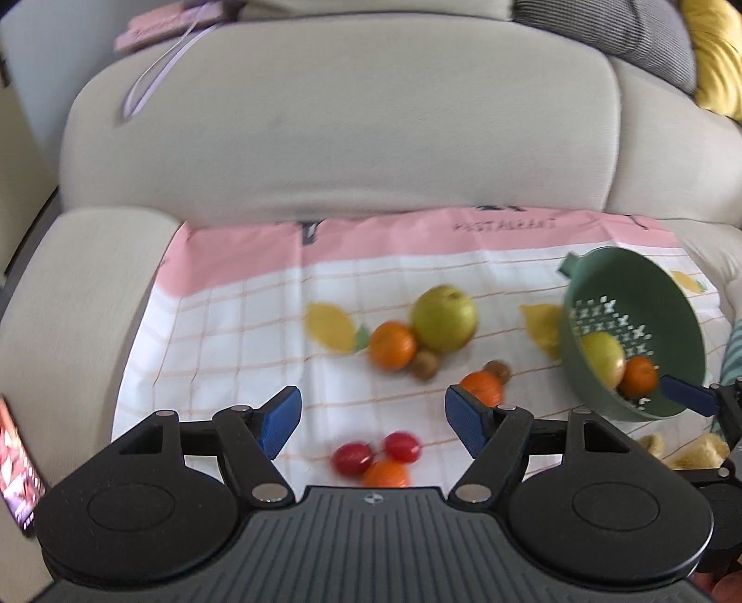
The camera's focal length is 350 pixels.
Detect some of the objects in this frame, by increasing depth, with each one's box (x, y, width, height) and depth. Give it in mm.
- orange fruit: [363, 460, 46, 28], 245 mm
- green apple: [581, 332, 45, 58], 273 mm
- orange fruit: [460, 371, 44, 36], 276 mm
- orange fruit: [618, 356, 41, 43], 280 mm
- green apple: [411, 285, 68, 68], 293 mm
- small brown fruit: [484, 360, 28, 25], 303 mm
- orange fruit: [368, 321, 49, 51], 307 mm
- small brown fruit: [409, 349, 31, 33], 309 mm
- green colander: [559, 247, 146, 175], 346 mm
- beige sofa: [0, 14, 742, 470], 396 mm

